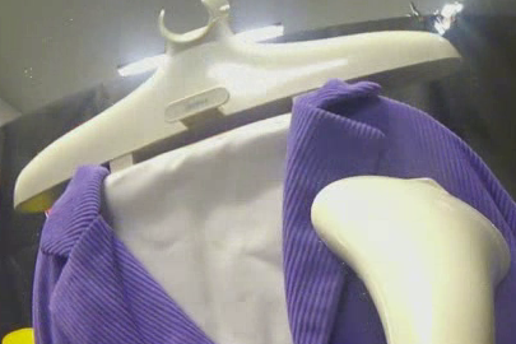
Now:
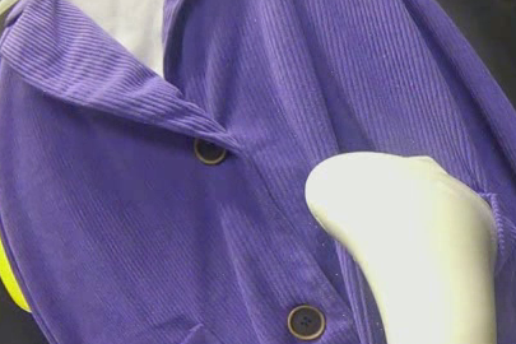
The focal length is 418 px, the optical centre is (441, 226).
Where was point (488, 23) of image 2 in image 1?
out of view
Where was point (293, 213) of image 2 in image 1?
out of view
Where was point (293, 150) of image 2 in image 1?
out of view
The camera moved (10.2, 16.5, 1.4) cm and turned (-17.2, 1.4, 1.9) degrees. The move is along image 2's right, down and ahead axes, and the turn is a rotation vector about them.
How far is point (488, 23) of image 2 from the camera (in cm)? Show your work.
Same point in image 1: out of view, so can't triangulate
Estimated depth ≈ 77.2 cm
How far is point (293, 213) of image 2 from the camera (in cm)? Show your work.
Same point in image 1: out of view, so can't triangulate
Estimated depth ≈ 21.9 cm
